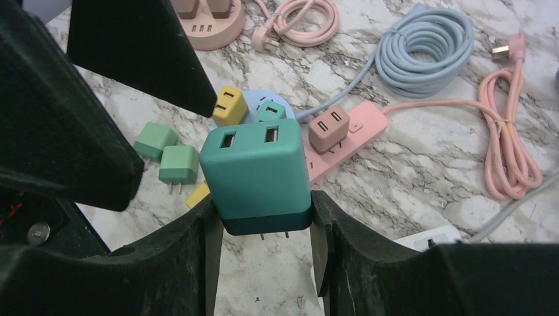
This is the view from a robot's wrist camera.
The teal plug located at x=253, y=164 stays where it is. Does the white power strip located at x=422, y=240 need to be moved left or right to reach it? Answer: left
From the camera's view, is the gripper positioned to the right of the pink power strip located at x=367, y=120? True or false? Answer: false
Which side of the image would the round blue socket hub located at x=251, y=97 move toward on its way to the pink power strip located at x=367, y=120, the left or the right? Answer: right
